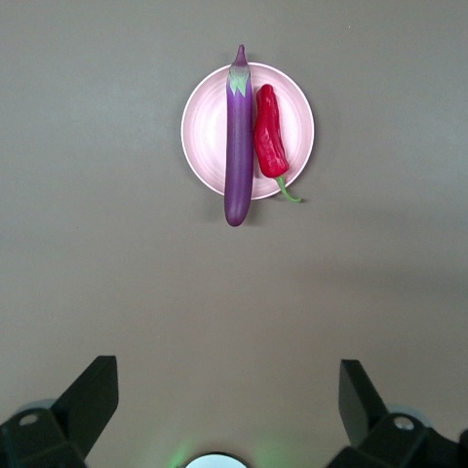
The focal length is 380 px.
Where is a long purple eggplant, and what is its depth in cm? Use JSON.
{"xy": [240, 143], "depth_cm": 53.1}
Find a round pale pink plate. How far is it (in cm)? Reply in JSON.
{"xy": [203, 129], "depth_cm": 58.3}
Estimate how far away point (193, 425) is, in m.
0.69
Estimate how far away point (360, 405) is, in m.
0.12
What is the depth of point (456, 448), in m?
0.10
